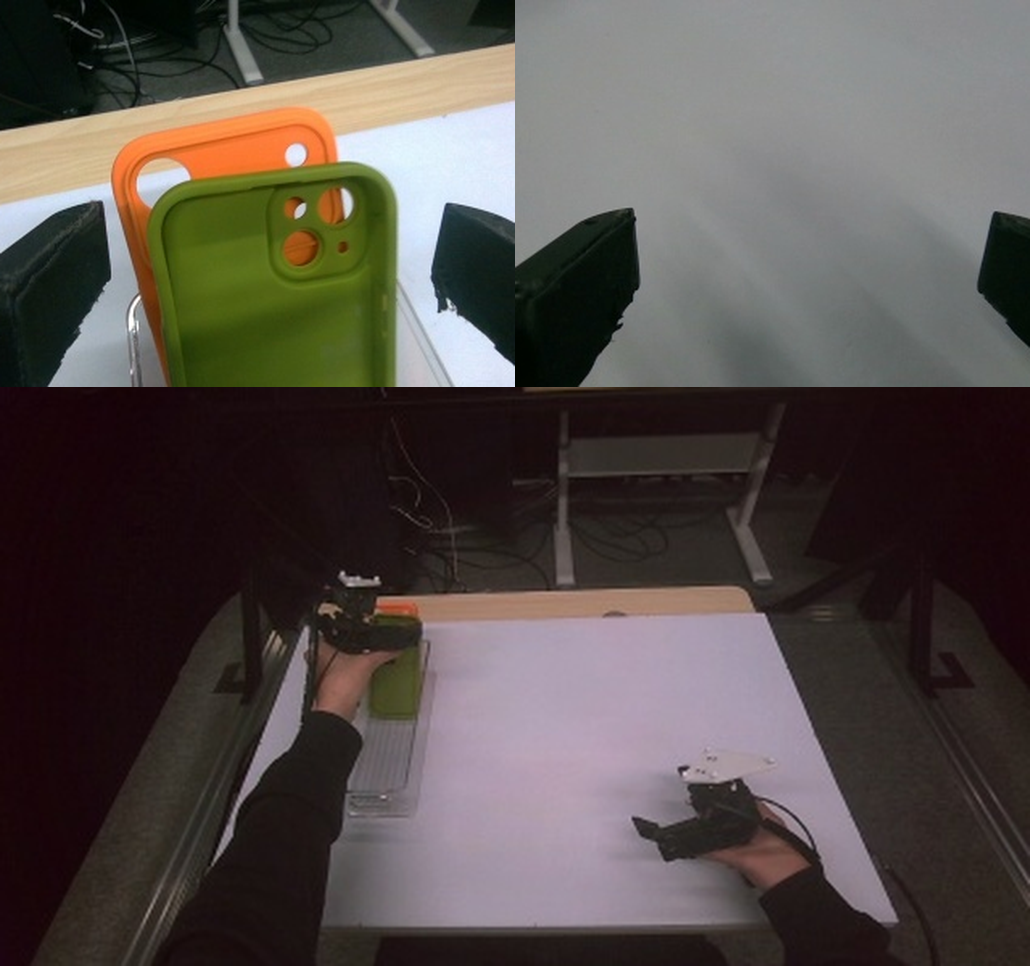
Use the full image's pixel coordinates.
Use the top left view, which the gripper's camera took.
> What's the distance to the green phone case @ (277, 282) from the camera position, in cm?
approximately 11.3cm
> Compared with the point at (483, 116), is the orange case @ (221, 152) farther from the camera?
nope
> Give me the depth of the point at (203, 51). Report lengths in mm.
approximately 1445mm
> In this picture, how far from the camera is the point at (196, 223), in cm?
approximately 10.1cm
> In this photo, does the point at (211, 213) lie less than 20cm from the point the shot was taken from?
yep
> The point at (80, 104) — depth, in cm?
approximately 114.3cm
